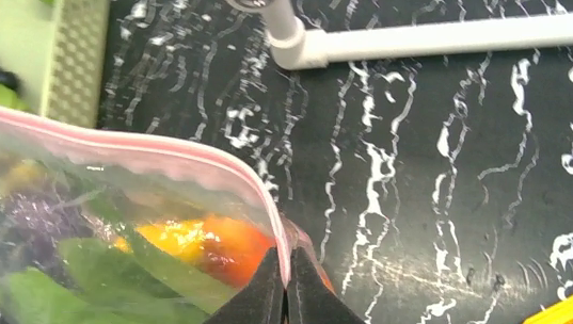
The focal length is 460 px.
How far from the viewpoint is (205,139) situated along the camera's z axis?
0.444m

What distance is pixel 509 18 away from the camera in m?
0.427

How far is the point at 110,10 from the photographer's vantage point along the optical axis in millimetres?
523

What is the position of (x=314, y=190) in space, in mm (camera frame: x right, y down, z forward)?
(24, 25, 405)

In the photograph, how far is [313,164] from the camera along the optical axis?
16.29 inches

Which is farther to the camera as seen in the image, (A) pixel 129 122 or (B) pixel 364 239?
(A) pixel 129 122

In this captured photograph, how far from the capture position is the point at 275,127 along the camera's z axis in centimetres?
43.4

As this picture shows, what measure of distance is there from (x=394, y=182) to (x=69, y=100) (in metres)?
0.300

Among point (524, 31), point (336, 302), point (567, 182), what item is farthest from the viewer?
point (524, 31)

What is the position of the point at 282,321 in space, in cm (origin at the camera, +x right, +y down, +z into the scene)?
(-0.1, 3.2, 9.2)

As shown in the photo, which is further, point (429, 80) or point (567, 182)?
point (429, 80)

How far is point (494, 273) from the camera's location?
1.158ft

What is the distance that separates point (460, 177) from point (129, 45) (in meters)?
0.359

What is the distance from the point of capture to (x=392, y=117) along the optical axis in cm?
41.5

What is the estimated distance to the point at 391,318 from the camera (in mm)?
355

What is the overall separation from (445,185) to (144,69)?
1.043ft

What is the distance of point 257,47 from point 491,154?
24.1 centimetres

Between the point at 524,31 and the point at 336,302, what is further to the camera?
the point at 524,31

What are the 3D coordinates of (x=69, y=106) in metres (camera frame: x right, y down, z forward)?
(-0.197, -0.050, 0.426)

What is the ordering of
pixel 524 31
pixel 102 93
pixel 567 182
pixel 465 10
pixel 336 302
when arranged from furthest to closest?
pixel 102 93
pixel 465 10
pixel 524 31
pixel 567 182
pixel 336 302

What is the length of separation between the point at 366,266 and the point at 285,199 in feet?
0.300

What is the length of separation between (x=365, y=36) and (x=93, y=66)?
10.58 inches

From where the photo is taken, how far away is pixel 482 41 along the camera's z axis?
404 mm
